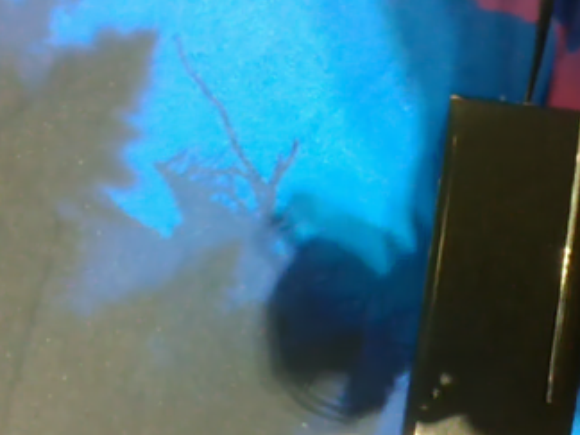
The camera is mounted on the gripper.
Find the distance between the handset at x=505, y=292 and the camera. In millimetres, please.
215
Which sits closer to the camera, the spot at x=554, y=185 or the spot at x=240, y=145, in this frame?
spot at x=554, y=185
Quick one: depth of the spot at x=473, y=90? In millimetres, please.
237
